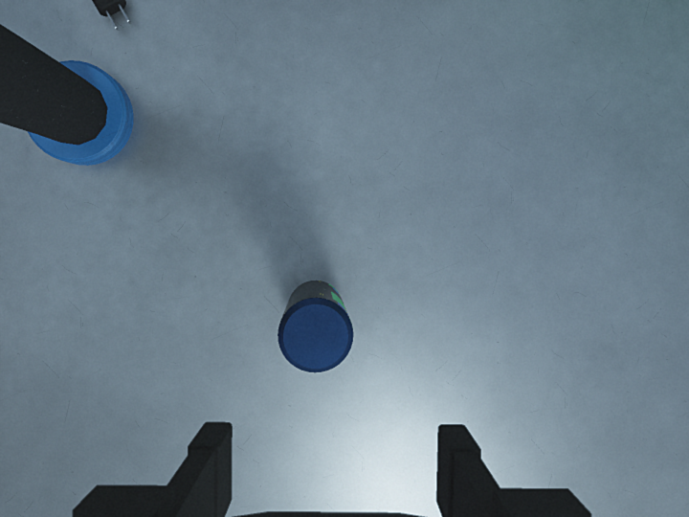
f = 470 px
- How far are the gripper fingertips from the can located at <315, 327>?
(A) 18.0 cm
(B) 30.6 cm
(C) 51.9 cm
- (A)
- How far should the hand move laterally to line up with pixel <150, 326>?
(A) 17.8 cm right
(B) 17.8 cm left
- (B)
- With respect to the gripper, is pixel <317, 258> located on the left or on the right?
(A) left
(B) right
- (A)
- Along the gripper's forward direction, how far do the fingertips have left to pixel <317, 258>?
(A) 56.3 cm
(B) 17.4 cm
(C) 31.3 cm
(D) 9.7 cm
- (C)
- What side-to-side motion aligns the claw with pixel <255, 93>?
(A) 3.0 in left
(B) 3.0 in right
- (A)
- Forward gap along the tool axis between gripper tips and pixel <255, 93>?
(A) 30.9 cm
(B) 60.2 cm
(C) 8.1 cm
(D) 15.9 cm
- (A)
